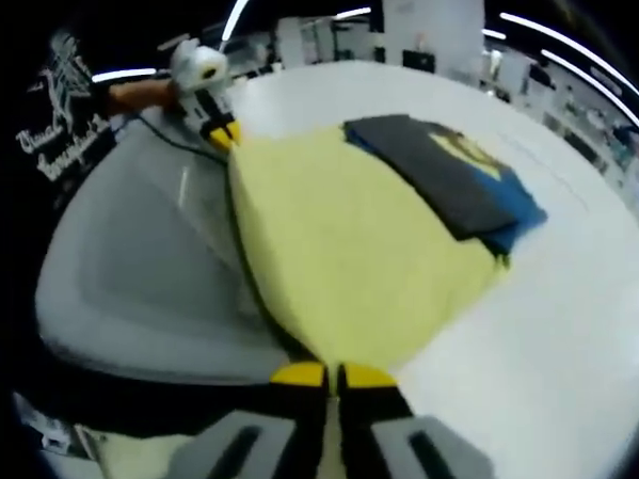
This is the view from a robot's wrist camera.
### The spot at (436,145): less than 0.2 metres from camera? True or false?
False.

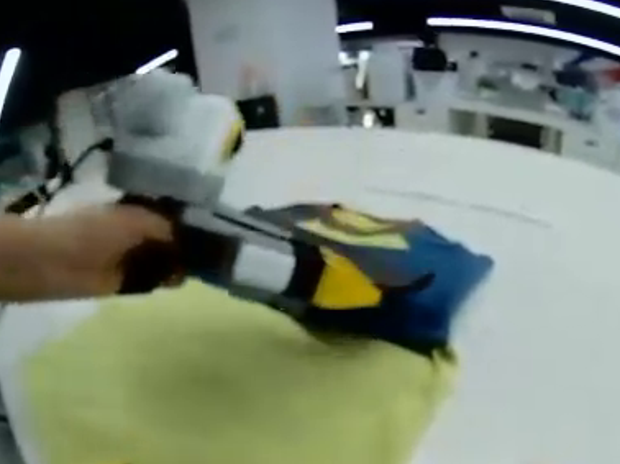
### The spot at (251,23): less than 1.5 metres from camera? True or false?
False.

